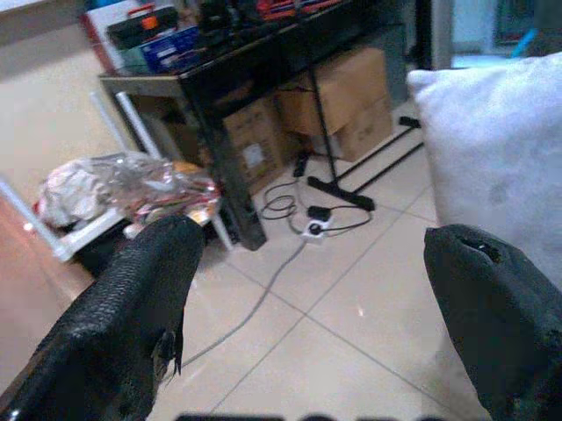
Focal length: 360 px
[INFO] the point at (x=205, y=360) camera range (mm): 1034
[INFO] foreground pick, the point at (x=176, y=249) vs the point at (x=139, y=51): point at (x=176, y=249)
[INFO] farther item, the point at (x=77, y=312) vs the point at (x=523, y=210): point at (x=523, y=210)
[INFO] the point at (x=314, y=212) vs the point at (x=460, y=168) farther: point at (x=314, y=212)
